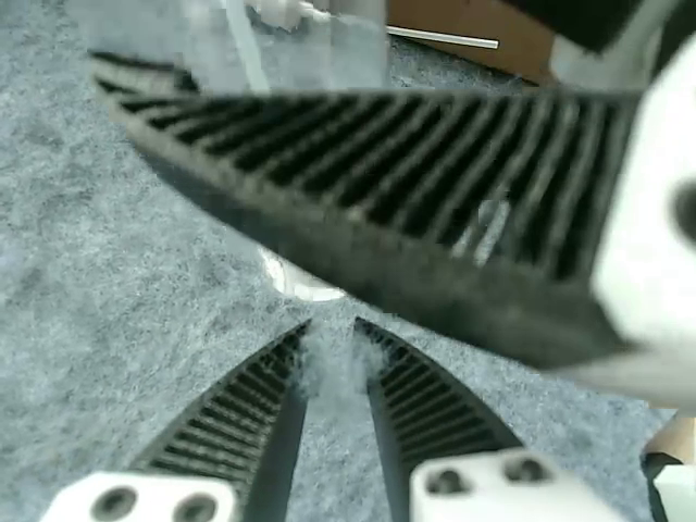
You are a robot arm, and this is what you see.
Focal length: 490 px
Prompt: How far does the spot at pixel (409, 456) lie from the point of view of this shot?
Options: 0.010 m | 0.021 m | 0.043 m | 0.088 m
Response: 0.088 m

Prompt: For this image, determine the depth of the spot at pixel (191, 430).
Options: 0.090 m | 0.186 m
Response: 0.090 m

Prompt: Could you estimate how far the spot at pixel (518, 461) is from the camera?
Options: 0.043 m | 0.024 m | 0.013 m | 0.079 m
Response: 0.079 m

